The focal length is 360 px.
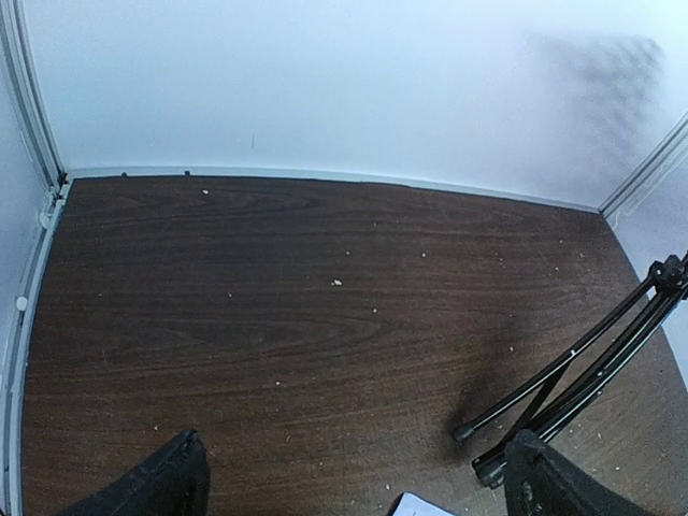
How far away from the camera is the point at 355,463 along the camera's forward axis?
12.63 inches

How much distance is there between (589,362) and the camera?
484 mm

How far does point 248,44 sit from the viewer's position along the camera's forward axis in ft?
1.16

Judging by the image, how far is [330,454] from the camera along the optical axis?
0.32m

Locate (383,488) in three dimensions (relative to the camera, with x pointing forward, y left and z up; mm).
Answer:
(313, -30, -217)

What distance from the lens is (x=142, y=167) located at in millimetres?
449

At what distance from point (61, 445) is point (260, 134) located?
1.464 feet

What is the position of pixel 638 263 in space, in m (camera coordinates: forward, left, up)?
(0.721, -0.720, 0.013)

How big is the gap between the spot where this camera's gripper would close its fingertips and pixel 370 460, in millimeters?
272

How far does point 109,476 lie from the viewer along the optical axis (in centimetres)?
24.1

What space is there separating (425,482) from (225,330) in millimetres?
263

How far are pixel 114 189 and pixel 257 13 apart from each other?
11.46 inches

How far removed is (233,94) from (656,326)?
0.56 m

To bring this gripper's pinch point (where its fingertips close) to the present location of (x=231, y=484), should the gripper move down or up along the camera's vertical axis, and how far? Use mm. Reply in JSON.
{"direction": "down", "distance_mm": 143}

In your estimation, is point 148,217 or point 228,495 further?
point 148,217

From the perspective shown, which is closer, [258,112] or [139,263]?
[139,263]

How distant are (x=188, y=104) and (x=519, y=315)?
0.54 metres

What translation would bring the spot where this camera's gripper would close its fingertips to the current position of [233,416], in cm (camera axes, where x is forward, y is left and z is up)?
(22.1, 11.5, -8.8)

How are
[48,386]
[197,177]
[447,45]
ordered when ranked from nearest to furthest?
[48,386], [447,45], [197,177]

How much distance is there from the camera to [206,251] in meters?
0.40

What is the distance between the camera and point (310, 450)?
0.32 meters

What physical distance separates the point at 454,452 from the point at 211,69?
523 millimetres

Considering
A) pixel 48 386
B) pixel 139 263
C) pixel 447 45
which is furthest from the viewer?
pixel 447 45

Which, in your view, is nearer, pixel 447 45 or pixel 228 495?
pixel 228 495

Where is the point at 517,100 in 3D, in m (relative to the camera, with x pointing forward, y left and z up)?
(0.489, -0.260, 0.266)

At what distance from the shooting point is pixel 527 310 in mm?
502

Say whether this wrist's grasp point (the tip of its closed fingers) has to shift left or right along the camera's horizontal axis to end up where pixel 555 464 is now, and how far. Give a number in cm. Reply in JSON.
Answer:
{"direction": "right", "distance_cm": 4.7}
